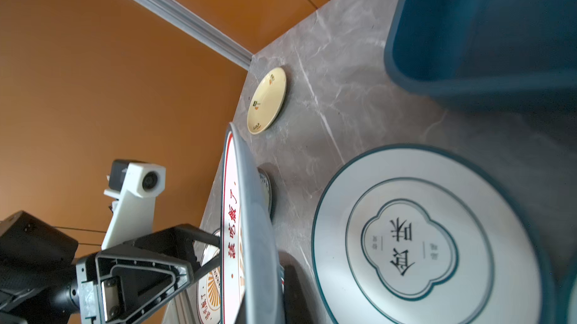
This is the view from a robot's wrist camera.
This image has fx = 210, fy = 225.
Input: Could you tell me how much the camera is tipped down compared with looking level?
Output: Roughly 36°
